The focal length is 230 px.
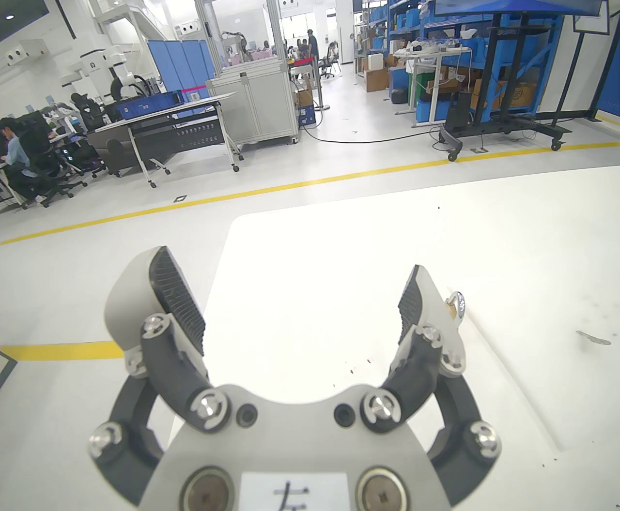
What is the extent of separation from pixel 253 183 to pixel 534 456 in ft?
7.711

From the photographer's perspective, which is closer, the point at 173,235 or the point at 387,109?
the point at 173,235

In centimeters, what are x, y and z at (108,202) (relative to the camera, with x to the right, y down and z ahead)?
(-220.7, -61.7, 255.1)

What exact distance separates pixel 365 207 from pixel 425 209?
11.0cm

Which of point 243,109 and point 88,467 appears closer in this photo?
point 88,467

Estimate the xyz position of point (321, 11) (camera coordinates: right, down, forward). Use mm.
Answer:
(427, -5146, 4537)

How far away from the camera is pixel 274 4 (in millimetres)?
2090

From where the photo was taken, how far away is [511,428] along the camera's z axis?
0.659 ft

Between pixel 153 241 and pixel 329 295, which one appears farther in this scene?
pixel 153 241

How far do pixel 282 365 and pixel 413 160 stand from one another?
2262 millimetres

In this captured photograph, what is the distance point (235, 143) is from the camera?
2805mm

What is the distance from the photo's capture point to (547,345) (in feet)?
0.792

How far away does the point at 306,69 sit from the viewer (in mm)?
3122

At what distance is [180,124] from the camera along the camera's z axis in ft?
7.846

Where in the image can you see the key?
[593,338]

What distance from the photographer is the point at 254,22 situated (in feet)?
7.638

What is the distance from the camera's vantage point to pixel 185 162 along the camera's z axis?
9.738 ft

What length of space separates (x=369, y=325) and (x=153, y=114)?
2.751 m

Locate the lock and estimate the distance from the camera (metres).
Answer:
(456,305), 0.240 metres
